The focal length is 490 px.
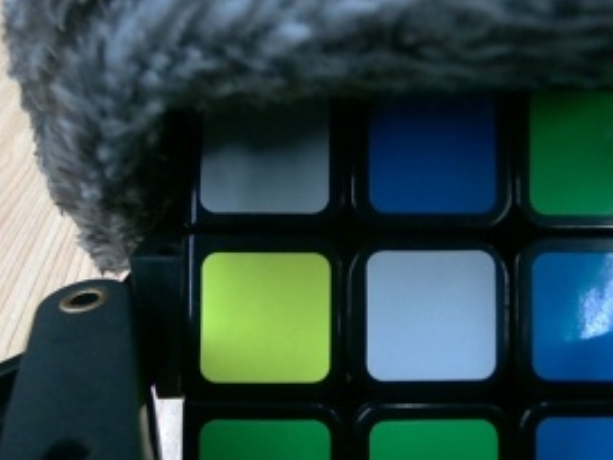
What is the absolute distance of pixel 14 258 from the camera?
0.764ft

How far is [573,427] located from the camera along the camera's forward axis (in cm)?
6.5

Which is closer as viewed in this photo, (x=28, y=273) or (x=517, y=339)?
(x=517, y=339)

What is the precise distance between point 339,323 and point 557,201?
3.6cm

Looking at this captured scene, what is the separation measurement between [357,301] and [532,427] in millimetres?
30

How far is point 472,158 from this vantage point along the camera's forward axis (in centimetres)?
6.8

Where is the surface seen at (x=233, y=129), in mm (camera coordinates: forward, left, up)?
(73, 11, 15)

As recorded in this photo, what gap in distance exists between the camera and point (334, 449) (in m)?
0.071

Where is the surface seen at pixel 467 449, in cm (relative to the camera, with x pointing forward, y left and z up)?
(6.8, -2.3, -3.1)

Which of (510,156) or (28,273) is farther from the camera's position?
(28,273)

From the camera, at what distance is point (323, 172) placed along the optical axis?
0.235 feet

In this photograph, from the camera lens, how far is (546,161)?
0.067 meters

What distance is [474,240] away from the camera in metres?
0.068

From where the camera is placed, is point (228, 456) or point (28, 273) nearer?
point (228, 456)

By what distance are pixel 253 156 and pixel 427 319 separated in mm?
34

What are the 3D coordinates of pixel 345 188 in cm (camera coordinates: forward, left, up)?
(7.1, -0.6, 0.6)

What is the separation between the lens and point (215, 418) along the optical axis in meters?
0.073

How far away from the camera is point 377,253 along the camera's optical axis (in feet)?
0.230

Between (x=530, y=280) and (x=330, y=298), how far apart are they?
0.029 metres

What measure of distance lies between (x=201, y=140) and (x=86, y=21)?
0.070ft

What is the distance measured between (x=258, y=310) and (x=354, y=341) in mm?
15
